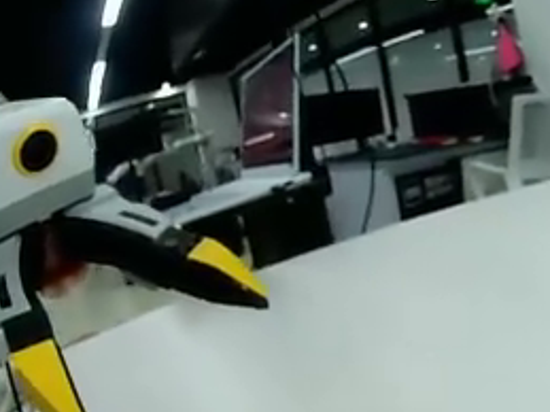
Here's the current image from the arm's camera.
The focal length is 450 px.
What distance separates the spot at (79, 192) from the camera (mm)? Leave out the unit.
249

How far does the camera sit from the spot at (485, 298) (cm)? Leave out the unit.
39.9

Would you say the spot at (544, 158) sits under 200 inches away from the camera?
yes

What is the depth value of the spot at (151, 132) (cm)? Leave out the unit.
369.7

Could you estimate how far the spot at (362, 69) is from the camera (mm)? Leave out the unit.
4446

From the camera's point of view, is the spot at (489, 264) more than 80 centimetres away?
no

